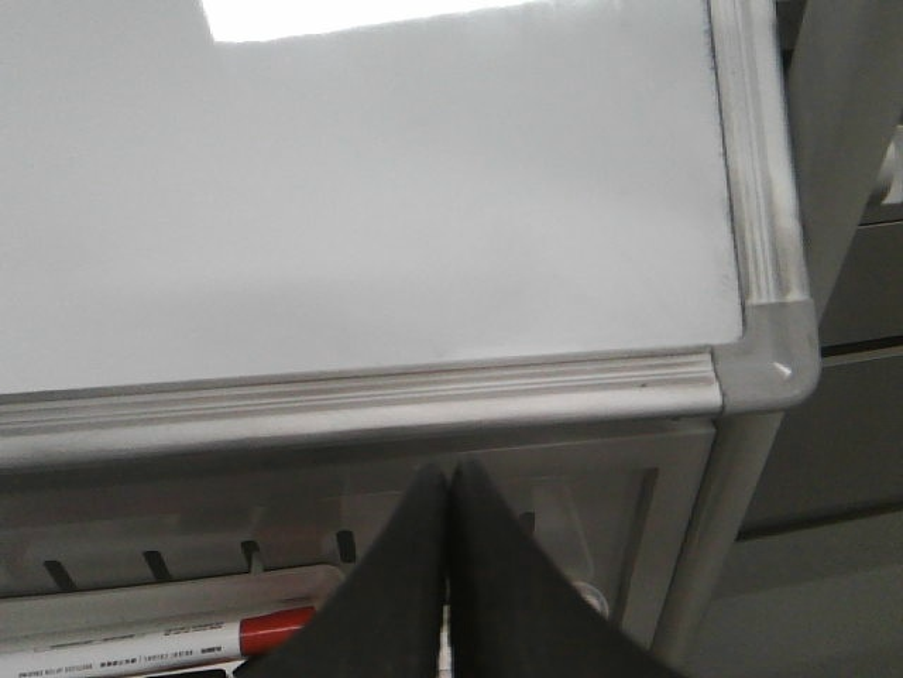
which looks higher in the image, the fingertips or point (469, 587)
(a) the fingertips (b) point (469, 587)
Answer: (a) the fingertips
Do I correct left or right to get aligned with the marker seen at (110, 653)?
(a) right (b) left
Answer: (b) left
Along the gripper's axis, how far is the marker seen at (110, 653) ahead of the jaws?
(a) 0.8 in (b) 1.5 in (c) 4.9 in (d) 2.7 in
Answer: (c) 4.9 in
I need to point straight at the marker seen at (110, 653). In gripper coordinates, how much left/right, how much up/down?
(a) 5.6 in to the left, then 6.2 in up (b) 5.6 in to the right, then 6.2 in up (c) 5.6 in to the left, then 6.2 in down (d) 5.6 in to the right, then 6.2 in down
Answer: (c) 5.6 in to the left, then 6.2 in down
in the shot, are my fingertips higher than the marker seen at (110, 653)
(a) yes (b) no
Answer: (a) yes
